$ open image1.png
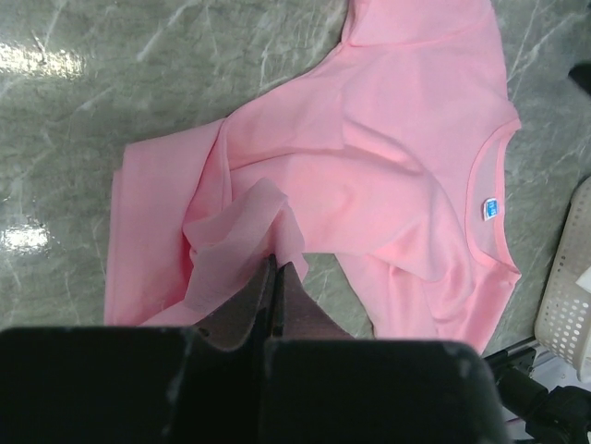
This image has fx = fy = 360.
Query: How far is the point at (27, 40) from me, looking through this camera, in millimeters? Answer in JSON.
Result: {"value_mm": 190}
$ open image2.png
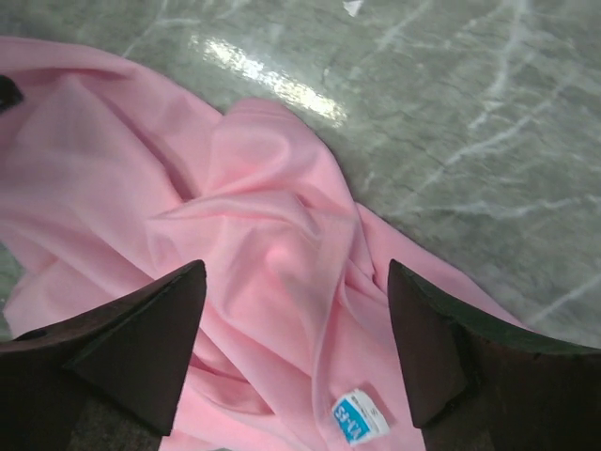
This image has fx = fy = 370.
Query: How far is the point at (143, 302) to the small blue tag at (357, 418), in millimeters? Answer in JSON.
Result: {"value_mm": 140}
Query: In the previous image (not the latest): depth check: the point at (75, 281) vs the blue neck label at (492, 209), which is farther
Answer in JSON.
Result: {"value": "blue neck label at (492, 209)"}
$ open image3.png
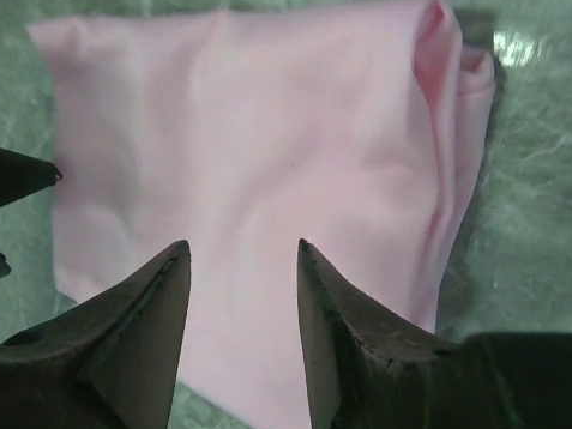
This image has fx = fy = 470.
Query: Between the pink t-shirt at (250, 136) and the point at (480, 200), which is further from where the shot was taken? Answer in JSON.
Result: {"value": "pink t-shirt at (250, 136)"}
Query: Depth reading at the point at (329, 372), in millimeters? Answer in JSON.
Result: {"value_mm": 81}
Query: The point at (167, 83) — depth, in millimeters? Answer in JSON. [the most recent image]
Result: {"value_mm": 245}
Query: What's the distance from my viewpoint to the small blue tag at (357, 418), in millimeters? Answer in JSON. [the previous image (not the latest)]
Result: {"value_mm": 190}
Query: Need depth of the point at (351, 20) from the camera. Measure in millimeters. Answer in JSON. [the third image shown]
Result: {"value_mm": 173}
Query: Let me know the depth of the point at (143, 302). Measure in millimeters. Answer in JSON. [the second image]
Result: {"value_mm": 99}
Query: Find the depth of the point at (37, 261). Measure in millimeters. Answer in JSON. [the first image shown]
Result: {"value_mm": 221}
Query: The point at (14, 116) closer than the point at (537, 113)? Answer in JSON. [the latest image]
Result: {"value": false}
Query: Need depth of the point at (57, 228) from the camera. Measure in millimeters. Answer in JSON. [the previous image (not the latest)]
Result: {"value_mm": 241}
